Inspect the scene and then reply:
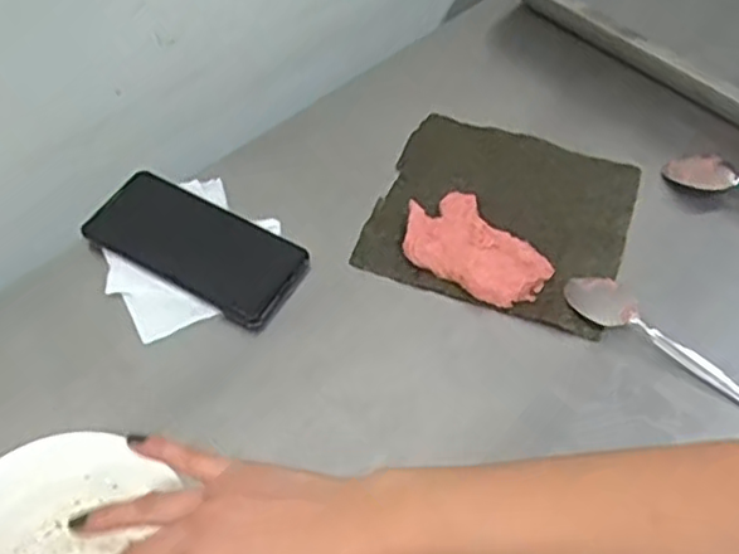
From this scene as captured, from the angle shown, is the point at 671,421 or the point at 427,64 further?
the point at 427,64

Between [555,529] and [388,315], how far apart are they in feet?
0.879

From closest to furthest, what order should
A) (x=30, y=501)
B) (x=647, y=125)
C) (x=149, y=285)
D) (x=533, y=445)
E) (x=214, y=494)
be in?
(x=214, y=494) → (x=30, y=501) → (x=533, y=445) → (x=149, y=285) → (x=647, y=125)

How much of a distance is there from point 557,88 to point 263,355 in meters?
0.395

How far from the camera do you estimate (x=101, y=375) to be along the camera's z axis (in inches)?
21.05

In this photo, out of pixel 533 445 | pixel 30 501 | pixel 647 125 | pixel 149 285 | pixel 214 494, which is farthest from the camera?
pixel 647 125

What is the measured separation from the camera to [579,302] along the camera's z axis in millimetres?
577

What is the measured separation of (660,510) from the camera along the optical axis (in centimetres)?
30.8

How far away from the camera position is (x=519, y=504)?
0.332m

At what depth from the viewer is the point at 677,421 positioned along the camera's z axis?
53.1 centimetres

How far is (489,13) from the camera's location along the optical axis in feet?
2.533

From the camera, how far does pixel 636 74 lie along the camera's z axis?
0.725 m

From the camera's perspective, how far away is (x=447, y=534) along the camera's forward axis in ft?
1.119

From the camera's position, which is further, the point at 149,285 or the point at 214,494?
the point at 149,285

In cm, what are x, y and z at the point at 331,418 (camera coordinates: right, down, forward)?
(-2.6, 9.6, 53.2)

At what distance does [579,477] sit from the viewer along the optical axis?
1.070 feet

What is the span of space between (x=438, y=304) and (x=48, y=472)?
0.924ft

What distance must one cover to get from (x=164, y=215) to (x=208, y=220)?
0.034m

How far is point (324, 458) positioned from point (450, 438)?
84 millimetres

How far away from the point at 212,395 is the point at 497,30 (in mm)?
456

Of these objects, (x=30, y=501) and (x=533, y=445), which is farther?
(x=533, y=445)

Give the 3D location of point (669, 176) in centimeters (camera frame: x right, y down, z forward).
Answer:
(24.6, -8.2, 64.8)

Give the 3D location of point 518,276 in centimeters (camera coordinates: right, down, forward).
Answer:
(10.8, 0.0, 57.1)
